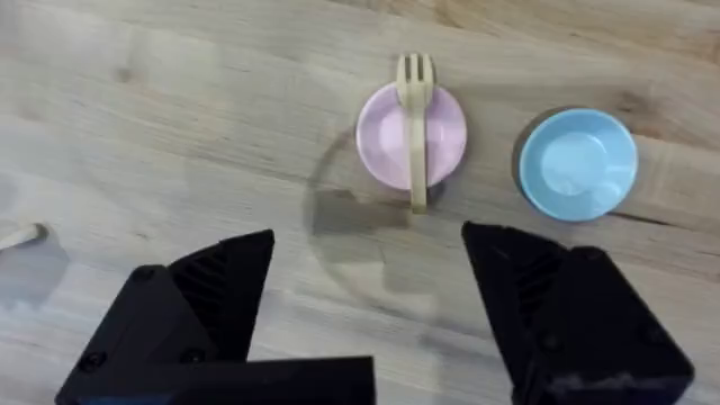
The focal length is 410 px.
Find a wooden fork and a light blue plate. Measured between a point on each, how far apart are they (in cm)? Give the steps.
Wooden fork: pixel (415, 124), depth ≈ 29.8 cm
Light blue plate: pixel (577, 163), depth ≈ 29.3 cm
Offset across the image ≈ 11.8 cm
Depth offset = 29.8 − 29.3 = 0.5 cm
Distance = √(offset across the image² + depth offset²) = √(11.8² + 0.5²) = 11.8 cm
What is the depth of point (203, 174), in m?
0.330
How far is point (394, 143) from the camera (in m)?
0.304
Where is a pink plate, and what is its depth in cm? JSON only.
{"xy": [383, 142], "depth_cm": 30.5}
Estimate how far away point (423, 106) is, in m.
0.291
